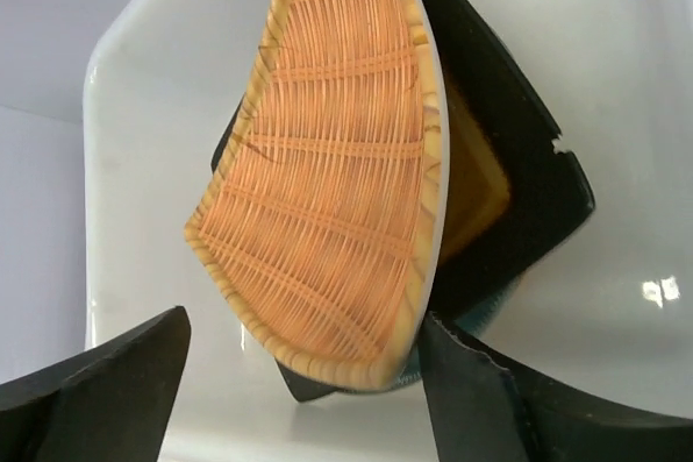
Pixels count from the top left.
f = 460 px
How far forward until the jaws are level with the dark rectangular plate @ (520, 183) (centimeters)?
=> Approx. 5.0 centimeters.
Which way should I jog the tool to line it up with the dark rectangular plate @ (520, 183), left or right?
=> Right.
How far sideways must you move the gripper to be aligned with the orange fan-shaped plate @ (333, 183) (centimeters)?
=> Right by 1.1 centimeters.
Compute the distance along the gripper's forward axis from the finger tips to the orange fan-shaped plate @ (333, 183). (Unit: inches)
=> Approx. 3.6 inches.
